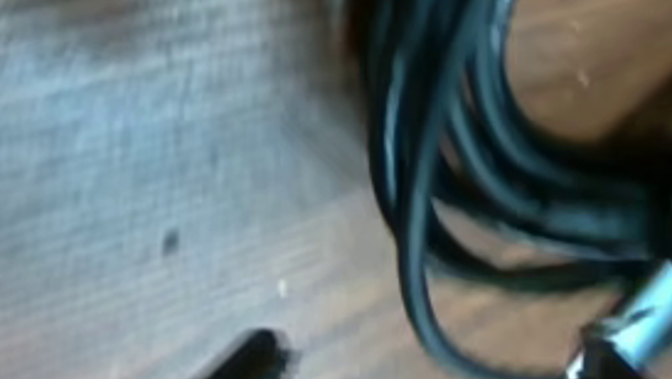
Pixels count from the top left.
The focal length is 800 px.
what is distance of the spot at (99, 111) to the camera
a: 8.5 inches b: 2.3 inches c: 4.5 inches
c
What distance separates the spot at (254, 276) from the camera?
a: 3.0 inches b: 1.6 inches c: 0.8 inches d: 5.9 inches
d
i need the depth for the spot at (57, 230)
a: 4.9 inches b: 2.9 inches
a
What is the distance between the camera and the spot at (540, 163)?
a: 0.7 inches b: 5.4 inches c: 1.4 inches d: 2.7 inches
b
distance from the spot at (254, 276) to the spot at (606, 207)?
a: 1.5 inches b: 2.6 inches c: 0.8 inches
b
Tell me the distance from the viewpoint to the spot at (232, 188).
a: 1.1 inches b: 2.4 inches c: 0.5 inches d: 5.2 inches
d
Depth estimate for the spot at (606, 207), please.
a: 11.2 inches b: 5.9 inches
b
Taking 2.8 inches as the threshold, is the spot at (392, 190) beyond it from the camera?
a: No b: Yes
b
